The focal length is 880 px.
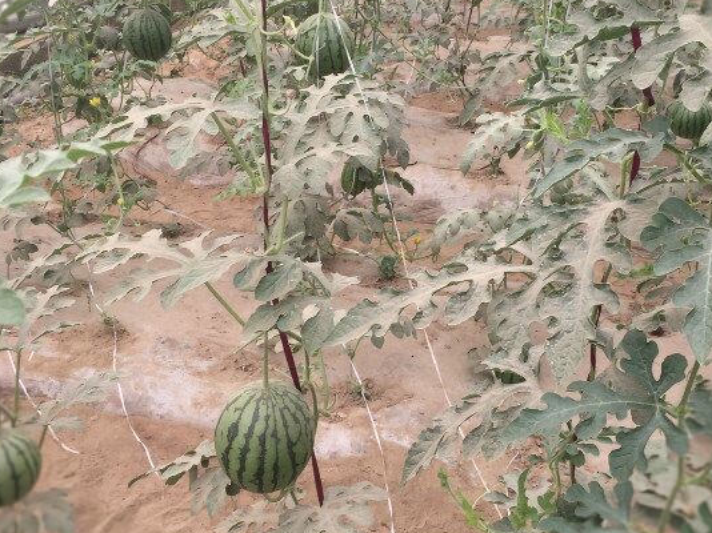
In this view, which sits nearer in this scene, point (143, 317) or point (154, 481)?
point (154, 481)

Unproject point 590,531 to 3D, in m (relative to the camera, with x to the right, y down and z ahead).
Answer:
(0.44, 0.50, 1.68)

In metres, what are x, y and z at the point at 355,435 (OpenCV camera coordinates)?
(0.00, 0.68, 3.60)

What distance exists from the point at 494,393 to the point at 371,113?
2.80 feet

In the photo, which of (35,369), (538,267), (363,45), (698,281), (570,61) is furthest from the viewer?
(363,45)

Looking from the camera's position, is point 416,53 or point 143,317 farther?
point 416,53

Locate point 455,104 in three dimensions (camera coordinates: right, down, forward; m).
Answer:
(0.74, -1.20, 6.45)

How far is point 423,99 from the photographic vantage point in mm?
6559

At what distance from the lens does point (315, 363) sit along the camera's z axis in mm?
3493

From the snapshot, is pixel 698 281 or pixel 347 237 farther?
pixel 347 237

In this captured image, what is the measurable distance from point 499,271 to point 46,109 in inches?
163

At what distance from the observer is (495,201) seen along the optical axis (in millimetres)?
4065

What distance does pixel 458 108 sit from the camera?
6347 mm

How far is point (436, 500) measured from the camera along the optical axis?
3.35m

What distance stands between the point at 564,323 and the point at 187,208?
13.2 feet

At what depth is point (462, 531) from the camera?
3198mm

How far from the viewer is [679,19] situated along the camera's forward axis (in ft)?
5.62

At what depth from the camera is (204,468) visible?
278 centimetres

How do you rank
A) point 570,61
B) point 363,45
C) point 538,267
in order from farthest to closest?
point 363,45 → point 570,61 → point 538,267

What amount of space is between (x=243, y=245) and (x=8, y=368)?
1.50 metres

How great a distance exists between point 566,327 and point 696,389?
294 mm

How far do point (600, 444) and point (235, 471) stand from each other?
1391 mm

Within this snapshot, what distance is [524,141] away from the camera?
3.58 metres
